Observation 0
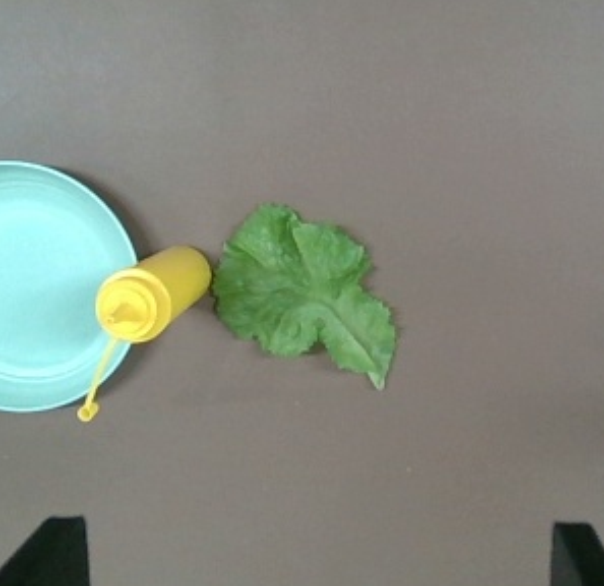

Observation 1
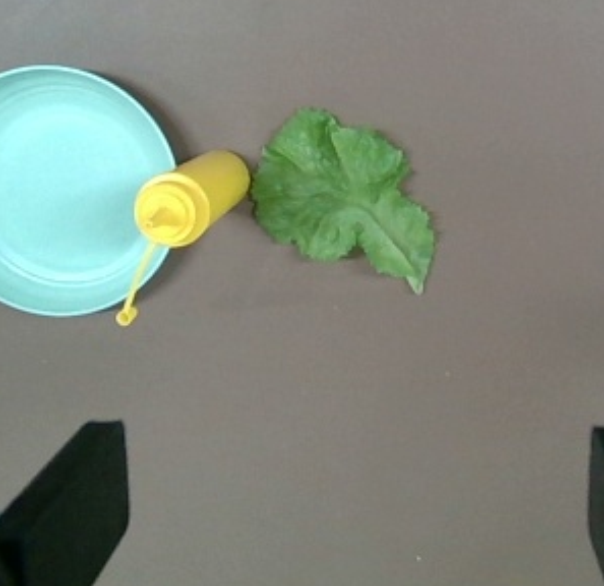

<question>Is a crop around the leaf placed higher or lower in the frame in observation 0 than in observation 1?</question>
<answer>lower</answer>
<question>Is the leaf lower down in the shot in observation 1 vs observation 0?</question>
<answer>no</answer>
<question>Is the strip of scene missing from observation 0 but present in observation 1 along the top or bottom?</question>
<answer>bottom</answer>
